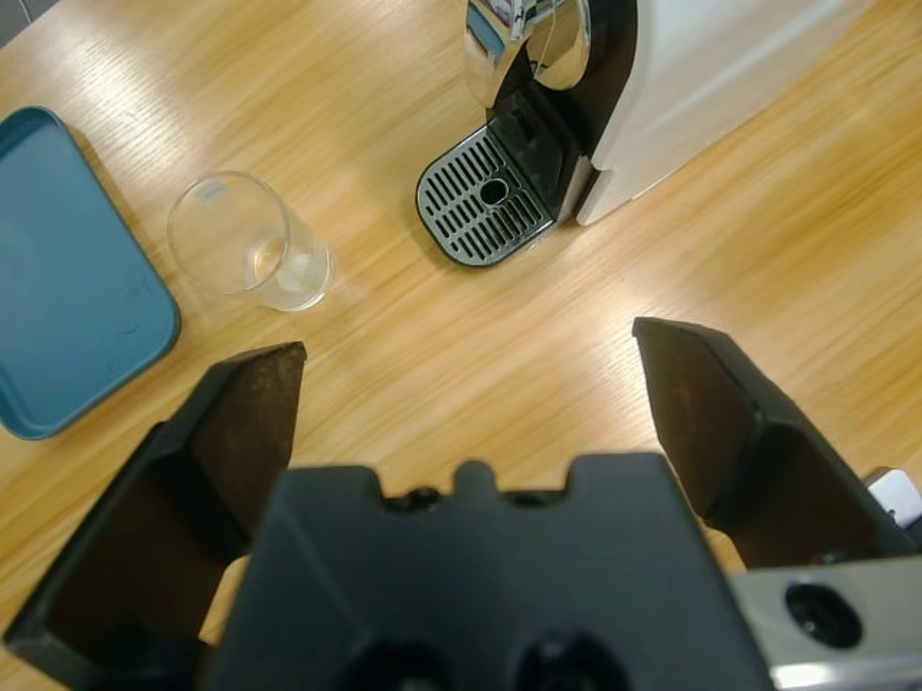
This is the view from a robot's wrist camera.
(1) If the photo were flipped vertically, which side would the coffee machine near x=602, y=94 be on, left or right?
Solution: right
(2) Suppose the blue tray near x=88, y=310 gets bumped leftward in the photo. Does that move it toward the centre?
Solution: no
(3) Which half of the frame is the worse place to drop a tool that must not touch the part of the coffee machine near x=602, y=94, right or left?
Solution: right
